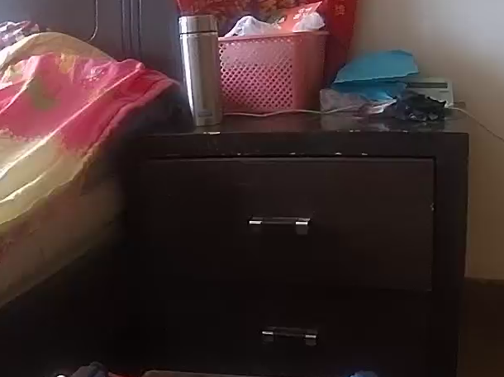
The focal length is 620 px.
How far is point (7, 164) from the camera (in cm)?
83.6
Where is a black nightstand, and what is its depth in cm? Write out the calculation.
Position in the image: (295, 245)
Opposite edges: (129, 248), (464, 266)
Size in the image = √((464 - 129)² + (266 - 248)²) = 335 px
True size ≈ 53.1 cm
Distance from the camera = focal length × true size / size in the image = 620 × 53.1 / 335 = 98.3 cm
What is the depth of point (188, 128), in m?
0.98
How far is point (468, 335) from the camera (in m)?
1.20
